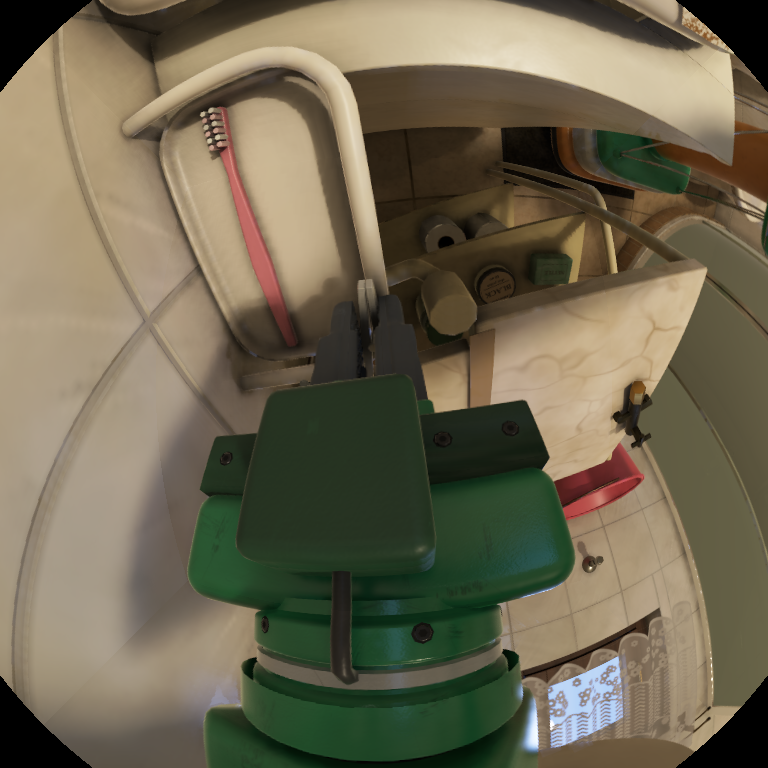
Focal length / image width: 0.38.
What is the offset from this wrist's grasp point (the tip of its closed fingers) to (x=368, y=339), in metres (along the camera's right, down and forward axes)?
(-0.001, 0.011, -0.002)

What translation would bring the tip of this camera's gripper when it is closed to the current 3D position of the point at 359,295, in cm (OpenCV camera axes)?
(-0.4, -0.7, -2.1)

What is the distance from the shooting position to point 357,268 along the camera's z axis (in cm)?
18.1

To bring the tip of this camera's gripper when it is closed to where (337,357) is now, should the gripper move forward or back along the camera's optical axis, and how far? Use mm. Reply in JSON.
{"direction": "back", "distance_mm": 42}

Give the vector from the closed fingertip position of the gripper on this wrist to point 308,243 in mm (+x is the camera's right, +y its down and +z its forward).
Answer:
(-40, -55, 11)

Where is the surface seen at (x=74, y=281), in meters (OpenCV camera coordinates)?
(-0.126, -0.042, 0.064)

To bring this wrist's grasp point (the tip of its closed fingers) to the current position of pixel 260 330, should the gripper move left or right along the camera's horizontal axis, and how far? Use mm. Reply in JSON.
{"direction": "left", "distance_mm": 89}

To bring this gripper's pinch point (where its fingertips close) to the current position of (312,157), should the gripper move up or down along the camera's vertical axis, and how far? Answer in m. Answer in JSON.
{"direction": "up", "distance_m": 0.094}

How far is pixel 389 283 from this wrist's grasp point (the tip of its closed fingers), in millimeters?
119

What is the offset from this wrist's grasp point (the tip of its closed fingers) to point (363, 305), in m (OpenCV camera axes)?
(-0.002, -0.003, -0.017)

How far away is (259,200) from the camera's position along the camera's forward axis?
14.1 cm

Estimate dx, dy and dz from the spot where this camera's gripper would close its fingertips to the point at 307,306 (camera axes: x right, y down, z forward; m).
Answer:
(-0.048, -0.021, 0.045)

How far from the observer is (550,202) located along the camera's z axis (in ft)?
2.541

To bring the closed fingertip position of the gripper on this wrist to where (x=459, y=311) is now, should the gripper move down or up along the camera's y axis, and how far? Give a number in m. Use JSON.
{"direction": "up", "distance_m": 0.022}

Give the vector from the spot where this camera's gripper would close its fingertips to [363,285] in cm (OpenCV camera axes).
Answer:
(-0.2, -1.2, -2.2)

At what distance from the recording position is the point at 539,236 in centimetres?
40.7

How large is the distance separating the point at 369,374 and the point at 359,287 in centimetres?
5.6

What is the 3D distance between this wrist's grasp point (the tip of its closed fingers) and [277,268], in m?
0.080
